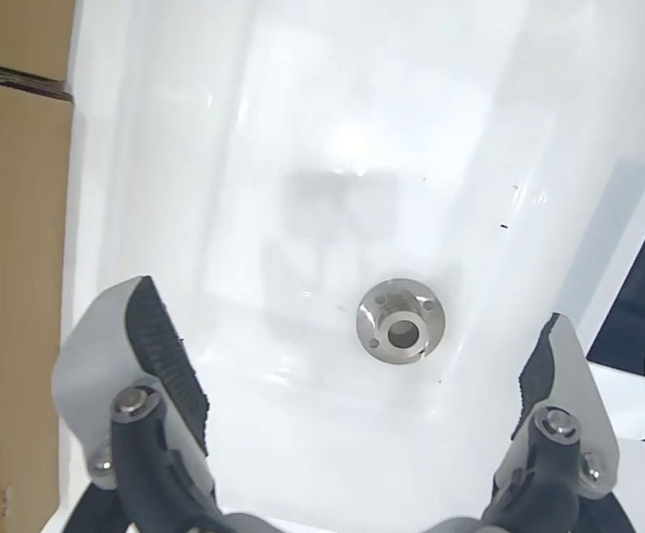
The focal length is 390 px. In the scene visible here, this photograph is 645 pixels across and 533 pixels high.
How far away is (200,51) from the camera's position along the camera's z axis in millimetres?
223

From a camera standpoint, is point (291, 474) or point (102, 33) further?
point (291, 474)

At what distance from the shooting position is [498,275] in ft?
0.77

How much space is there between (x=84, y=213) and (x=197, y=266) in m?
0.08

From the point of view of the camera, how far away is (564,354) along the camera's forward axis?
3.73 inches

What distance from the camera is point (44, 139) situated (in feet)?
0.72

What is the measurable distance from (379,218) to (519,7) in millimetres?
135

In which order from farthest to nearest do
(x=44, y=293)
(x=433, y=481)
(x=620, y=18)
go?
(x=433, y=481) > (x=44, y=293) > (x=620, y=18)

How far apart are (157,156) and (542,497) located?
0.810 ft

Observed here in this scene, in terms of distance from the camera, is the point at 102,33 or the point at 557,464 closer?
the point at 557,464

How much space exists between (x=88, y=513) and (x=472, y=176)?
22.6 cm

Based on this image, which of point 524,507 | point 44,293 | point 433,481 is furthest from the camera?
point 433,481

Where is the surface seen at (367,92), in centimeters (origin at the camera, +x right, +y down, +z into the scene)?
(2.5, -9.7, 22.0)

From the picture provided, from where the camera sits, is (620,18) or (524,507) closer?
(524,507)

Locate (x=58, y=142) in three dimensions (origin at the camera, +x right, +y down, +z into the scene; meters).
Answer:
(-0.151, -0.071, 0.230)

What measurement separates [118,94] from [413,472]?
0.32 meters

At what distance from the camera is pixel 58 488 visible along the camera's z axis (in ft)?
0.98

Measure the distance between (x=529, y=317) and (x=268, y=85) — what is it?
213 millimetres

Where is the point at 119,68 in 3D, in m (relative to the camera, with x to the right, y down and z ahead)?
(-0.115, -0.112, 0.229)

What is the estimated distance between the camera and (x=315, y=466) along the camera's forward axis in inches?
11.00

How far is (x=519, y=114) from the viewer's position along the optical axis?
0.21m

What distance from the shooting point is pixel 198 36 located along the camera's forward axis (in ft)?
0.73

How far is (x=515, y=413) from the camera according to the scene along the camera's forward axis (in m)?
0.26
